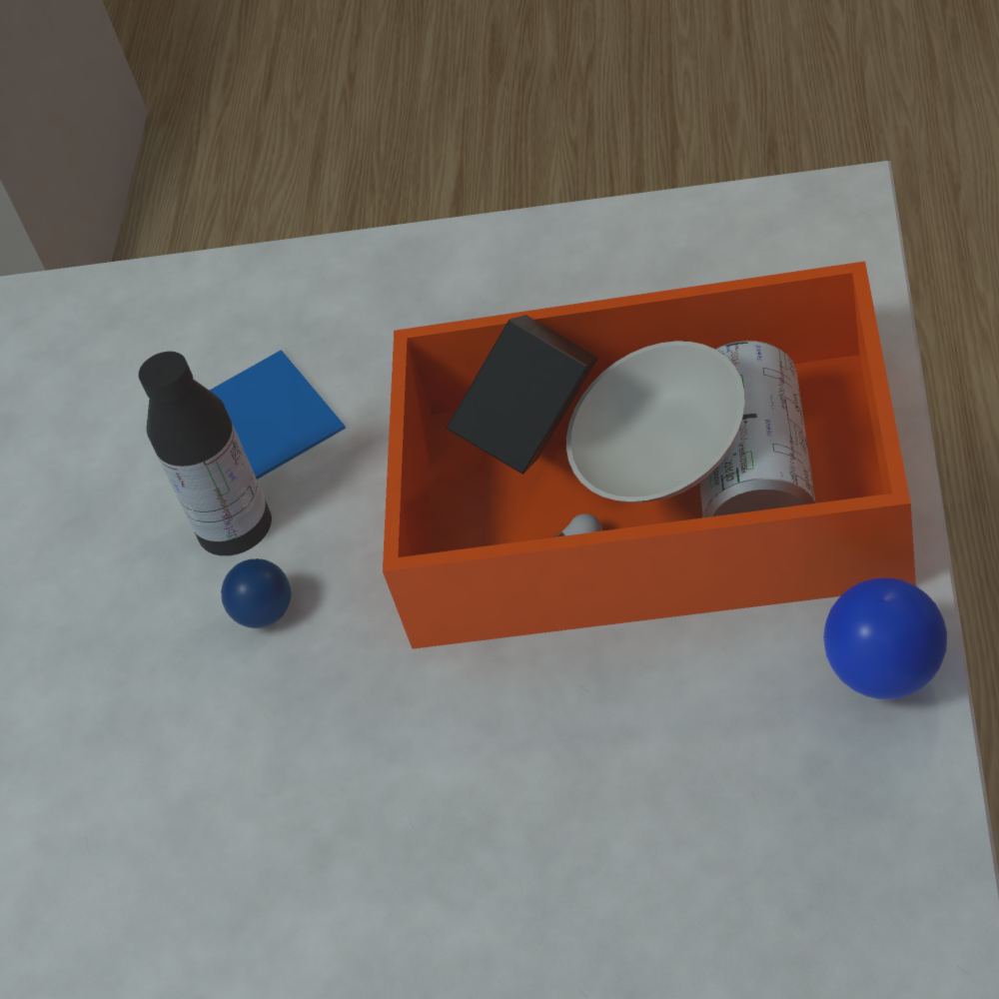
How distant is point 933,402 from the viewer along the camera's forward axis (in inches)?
94.61

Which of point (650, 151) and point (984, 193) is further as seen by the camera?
point (650, 151)

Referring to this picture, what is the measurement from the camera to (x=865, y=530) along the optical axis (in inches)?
43.53

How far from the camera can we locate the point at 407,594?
1148 millimetres

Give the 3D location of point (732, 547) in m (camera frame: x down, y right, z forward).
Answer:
(0.027, 0.132, 1.117)

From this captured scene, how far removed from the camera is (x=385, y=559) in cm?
113.7

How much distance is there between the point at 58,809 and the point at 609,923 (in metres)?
0.342

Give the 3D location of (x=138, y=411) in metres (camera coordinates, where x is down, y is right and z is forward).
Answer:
(-0.062, -0.252, 1.373)

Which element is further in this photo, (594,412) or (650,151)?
(650,151)

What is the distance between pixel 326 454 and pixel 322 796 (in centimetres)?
27.0

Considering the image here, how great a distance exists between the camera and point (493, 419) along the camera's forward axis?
1160 mm

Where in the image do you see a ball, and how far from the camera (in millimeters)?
[256, 593], 1190 millimeters

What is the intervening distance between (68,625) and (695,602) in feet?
1.320

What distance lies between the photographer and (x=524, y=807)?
3.599ft

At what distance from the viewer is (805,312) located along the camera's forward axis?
124.1 cm

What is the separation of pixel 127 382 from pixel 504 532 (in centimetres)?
33.1

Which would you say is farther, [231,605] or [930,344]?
[930,344]

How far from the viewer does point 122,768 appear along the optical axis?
3.839 ft
